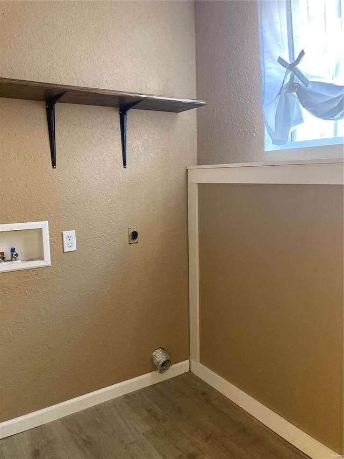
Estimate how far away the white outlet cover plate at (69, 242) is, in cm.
202.9
